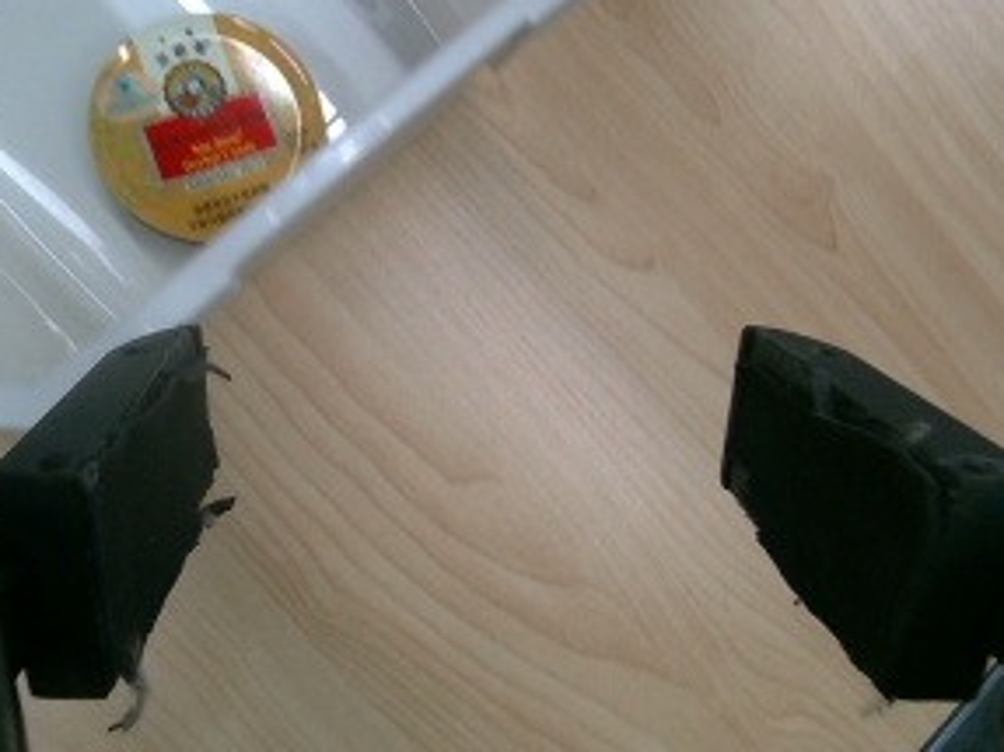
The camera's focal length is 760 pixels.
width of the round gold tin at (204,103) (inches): 2.7
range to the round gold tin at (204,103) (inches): 9.0
